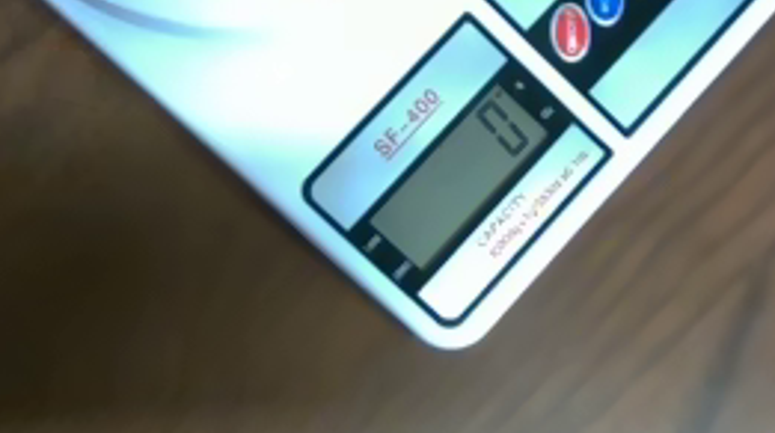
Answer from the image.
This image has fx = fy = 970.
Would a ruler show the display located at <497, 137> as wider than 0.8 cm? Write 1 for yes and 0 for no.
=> 1
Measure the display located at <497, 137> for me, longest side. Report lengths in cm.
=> 5.1 cm end to end.
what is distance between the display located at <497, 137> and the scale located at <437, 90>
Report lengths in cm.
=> Roughly 2.0 cm in a straight line.
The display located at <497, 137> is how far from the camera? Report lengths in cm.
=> The depth is 26.3 cm.
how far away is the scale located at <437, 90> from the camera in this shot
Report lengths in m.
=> Its depth is about 0.260 m.
